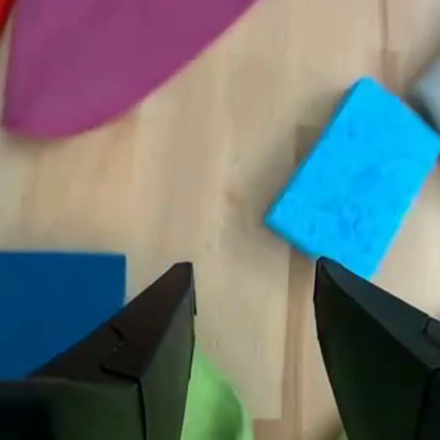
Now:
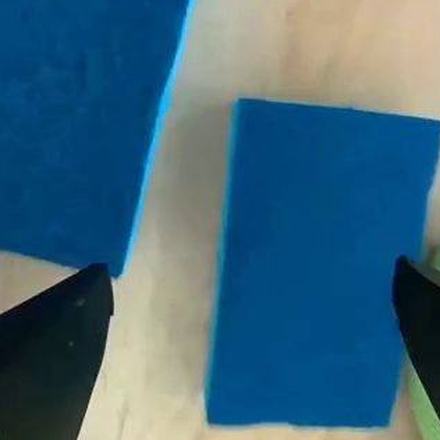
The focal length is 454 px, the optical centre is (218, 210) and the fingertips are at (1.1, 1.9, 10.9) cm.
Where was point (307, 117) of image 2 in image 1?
[32, 259]
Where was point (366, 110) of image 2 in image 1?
[72, 253]
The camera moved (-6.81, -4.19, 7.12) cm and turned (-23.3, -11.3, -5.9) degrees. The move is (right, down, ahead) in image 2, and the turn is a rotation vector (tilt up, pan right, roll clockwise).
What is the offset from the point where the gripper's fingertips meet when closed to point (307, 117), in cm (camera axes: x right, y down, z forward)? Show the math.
In image 1: (32, 259)
Lens distortion: small
With the camera's turn undone = (32, 259) rotated by (23.3, 11.3, 5.9) degrees = (130, 57)
Parallax in x = 130 − 307 = -177 px
Pixels from centre = 130 − 218 = -88 px
Depth = (focal length × move right − pixels from centre × move ahead) / parallax = (454 × (-6.81) − (-88) × 7.12) / (-177) = (-3091.74 − (-626.56)) / (-177) = -2465.18 / (-177) = 13.9 cm
Right of the camera = (x − centre x) × depth / focal length = (307 − 218) × 13.9 / 454 = 2.7 cm
Down from the camera = (y − centre y) × depth / focal length = (117 − 210) × 13.9 / 454 = -2.8 cm
Offset = (right, down, depth) − fingertips = (2.7, -2.8, 13.9) − (1.1, 1.9, 10.9) = (1.6, -4.7, 3.0) cm
Is that point where the fingertips would close? no
